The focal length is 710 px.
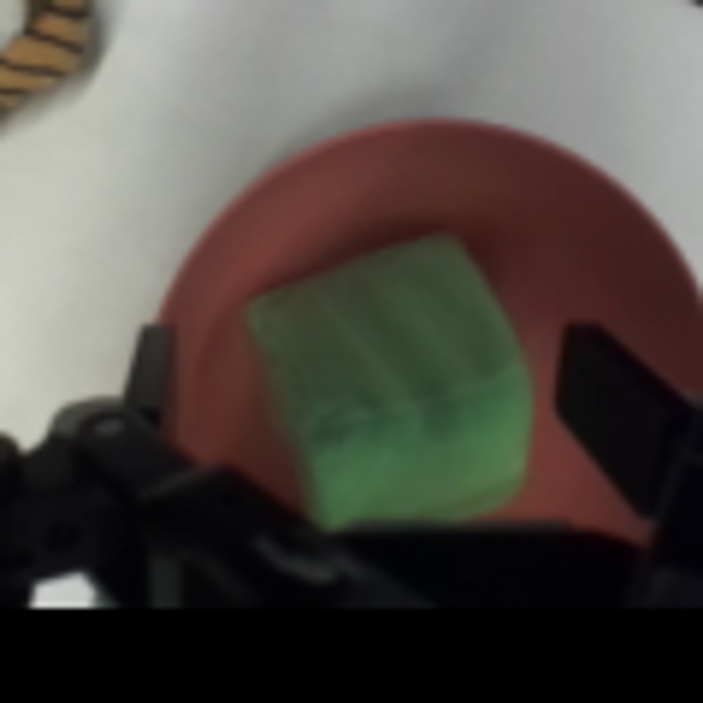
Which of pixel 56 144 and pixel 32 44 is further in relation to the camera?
pixel 56 144

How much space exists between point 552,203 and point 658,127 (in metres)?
0.080

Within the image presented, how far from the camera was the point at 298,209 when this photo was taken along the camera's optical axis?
9.05 inches

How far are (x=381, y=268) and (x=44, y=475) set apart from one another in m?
0.163

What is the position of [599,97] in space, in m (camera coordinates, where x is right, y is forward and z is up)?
(0.094, 0.278, 0.097)

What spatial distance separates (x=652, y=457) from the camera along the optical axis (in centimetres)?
13.1

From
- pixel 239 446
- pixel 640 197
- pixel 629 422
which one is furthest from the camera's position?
pixel 640 197

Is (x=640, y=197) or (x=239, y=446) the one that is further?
(x=640, y=197)

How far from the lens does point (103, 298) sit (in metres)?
0.258

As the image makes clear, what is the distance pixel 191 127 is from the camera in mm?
252

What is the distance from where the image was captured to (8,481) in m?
0.097

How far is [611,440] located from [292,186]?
0.385ft

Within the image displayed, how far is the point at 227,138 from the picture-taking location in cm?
25.5

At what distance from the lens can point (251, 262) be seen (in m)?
0.237

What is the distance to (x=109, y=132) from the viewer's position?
0.247 meters

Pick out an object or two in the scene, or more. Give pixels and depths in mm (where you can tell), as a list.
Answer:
- pink bowl [599, 209]: 231 mm
- green triangle [392, 386]

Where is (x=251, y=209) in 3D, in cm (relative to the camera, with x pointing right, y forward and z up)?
(-3.0, 21.2, 4.3)

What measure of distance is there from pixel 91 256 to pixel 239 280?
0.203 ft
